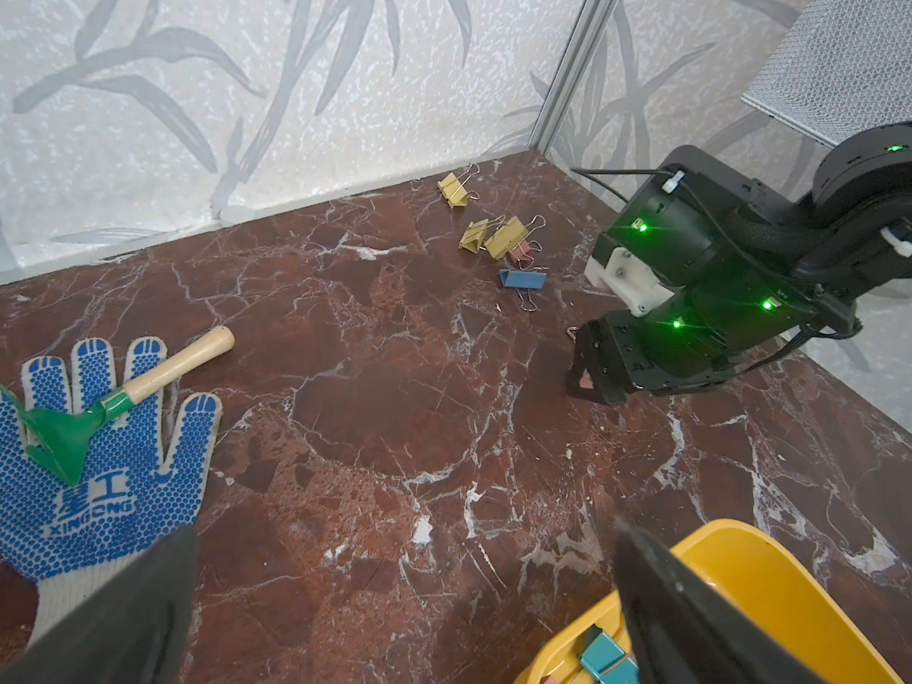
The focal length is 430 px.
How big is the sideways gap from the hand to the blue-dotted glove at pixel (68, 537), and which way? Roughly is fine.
Left: 21 cm.
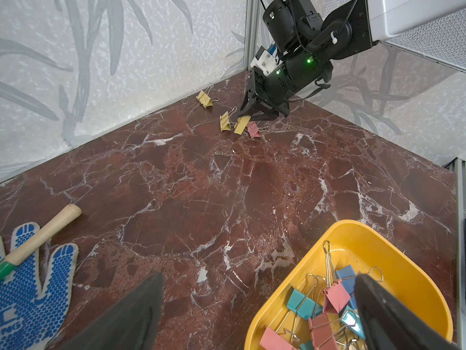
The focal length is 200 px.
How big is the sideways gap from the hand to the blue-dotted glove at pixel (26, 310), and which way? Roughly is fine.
Left: 27 cm.
